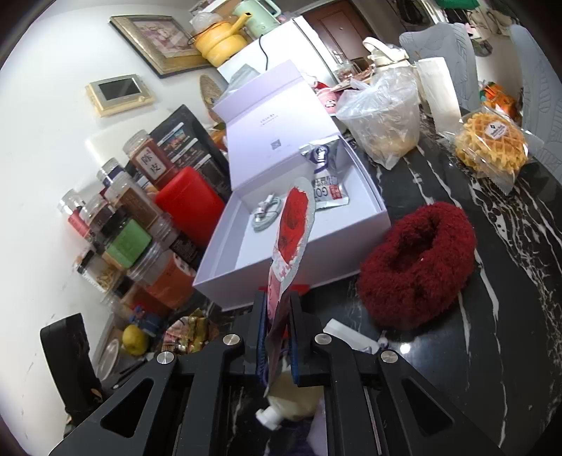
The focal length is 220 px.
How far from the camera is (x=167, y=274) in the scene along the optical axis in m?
0.29

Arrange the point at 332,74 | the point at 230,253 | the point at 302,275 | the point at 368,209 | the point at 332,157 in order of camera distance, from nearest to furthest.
the point at 302,275, the point at 368,209, the point at 332,157, the point at 230,253, the point at 332,74

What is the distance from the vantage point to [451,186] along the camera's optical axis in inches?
7.26

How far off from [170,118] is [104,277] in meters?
0.37

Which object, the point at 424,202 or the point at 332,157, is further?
the point at 332,157

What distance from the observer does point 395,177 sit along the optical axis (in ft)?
0.83

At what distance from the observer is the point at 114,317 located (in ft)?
1.04

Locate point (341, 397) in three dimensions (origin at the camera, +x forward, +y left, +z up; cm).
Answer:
(4.7, -1.9, -4.5)

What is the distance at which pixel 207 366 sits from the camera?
0.06m

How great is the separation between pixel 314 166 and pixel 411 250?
25.0 centimetres

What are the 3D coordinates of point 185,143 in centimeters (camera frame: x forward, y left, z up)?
(41.3, 19.9, 21.2)

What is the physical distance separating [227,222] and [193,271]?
0.10 meters

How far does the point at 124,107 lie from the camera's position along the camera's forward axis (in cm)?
44.7

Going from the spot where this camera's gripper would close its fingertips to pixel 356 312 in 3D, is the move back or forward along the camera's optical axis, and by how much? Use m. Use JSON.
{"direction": "forward", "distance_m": 0.040}

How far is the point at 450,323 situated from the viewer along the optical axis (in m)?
0.11

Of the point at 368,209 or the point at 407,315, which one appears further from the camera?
the point at 368,209

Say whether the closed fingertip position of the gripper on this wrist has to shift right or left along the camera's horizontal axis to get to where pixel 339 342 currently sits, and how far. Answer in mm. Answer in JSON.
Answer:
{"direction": "right", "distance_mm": 23}

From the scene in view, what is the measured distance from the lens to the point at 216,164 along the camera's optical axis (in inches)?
17.59

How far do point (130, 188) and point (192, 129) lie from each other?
20.4 cm

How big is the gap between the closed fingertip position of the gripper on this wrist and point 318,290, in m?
0.09

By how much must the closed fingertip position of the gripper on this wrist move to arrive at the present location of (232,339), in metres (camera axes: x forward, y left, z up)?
(-0.052, 0.018, -0.002)

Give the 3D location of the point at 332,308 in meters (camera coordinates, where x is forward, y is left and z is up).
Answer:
(0.187, -0.051, -0.063)

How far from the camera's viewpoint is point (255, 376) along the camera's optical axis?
0.06 m

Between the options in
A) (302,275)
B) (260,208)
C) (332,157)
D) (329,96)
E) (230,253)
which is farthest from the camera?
(329,96)

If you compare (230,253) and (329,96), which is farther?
(329,96)

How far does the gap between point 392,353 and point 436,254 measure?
81 mm

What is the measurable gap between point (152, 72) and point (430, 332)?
3.491 ft
